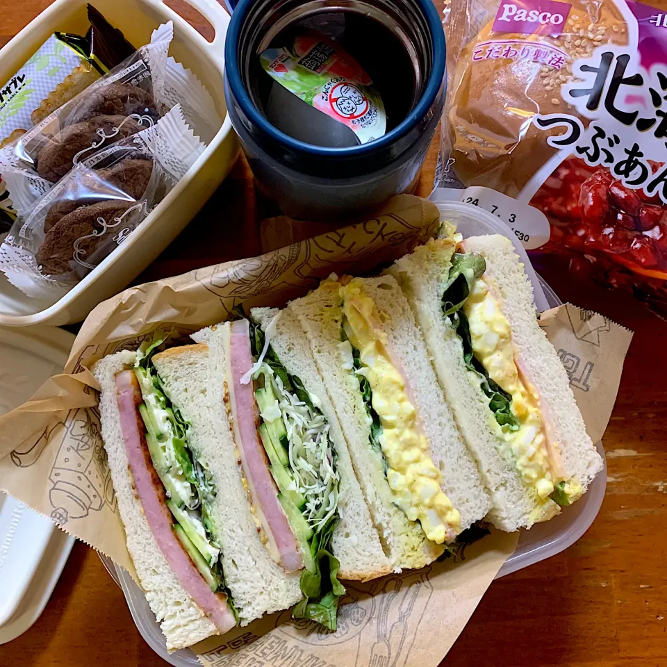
Query: Wider than 4.5 inches? I mean the clear plastic container. (Y/N)
Result: Y
Query: Along whichever side is longest, how long is the white bread slice at (139, 531)? I need it in inches.
Result: 4.6 inches
Query: length the sliced ham at (158, 506) please
I need it in inches.
Result: 4.4 inches
